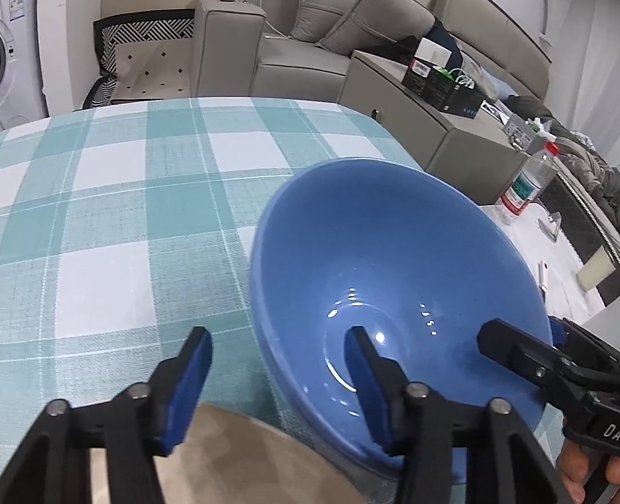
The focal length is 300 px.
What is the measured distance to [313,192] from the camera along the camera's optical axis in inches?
5.87

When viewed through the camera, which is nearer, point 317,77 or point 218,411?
point 218,411

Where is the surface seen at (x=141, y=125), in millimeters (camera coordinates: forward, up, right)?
(294, 156, -201)

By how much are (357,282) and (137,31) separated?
1.683 meters

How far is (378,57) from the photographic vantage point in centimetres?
70.7

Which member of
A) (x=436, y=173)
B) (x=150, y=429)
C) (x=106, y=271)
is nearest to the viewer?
(x=150, y=429)

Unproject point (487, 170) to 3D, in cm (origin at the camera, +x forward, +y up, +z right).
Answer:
(61.0, 19.6, 43.8)

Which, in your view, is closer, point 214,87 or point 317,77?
point 214,87

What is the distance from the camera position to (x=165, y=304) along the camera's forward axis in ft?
0.591

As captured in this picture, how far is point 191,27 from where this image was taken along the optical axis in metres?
1.131

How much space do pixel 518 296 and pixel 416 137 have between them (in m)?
0.506

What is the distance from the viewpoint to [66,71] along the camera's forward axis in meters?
0.679

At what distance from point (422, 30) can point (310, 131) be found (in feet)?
3.949

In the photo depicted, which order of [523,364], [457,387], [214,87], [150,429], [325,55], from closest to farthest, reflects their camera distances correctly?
[150,429] → [523,364] → [457,387] → [214,87] → [325,55]

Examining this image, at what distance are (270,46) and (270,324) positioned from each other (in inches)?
47.24

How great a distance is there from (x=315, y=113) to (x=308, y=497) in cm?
45.5

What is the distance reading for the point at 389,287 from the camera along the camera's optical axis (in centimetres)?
19.8

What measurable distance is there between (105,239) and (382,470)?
234 mm

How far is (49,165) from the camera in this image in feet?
0.713

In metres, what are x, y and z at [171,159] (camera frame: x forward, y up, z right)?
(0.270, 0.097, -0.141)

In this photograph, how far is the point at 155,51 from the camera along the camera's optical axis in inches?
45.82

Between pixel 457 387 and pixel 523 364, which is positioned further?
pixel 457 387

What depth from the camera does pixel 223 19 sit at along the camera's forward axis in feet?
2.080
